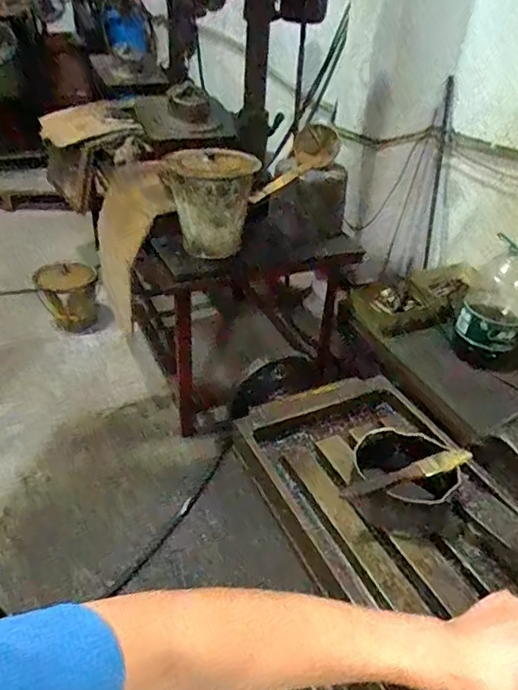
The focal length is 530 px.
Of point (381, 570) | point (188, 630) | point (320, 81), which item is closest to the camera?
point (188, 630)

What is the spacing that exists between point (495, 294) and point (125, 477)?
1232 mm

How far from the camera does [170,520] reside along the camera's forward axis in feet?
5.364

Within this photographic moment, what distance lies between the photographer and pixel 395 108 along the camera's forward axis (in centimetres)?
202.2

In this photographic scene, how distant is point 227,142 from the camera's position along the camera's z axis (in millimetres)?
1774

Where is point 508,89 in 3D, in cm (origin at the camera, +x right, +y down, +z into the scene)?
(82.8, -85.0, 175.6)

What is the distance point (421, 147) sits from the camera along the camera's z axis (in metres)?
2.077

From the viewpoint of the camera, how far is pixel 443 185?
2.047 metres

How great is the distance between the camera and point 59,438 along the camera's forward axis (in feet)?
5.818

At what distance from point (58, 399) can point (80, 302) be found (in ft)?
1.332

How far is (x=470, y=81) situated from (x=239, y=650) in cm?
205.2

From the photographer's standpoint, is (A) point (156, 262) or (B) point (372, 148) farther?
(B) point (372, 148)

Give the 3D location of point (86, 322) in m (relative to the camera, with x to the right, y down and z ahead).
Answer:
(-0.718, -0.093, 2.201)

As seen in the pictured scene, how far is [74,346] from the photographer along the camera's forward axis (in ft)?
7.144

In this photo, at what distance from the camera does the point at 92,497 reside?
161.7cm

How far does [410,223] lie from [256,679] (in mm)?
2116

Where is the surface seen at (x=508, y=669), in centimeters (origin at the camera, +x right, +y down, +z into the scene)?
(17.2, 22.3, 36.3)

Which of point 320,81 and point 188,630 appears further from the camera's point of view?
point 320,81

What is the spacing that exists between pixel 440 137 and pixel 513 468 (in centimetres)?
172.6

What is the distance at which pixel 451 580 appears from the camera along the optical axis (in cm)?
53.0

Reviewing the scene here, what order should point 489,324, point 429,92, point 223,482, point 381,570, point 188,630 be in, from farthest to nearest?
point 429,92
point 223,482
point 489,324
point 381,570
point 188,630

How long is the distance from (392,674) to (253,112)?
5.960 ft

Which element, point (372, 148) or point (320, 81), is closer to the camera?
point (372, 148)
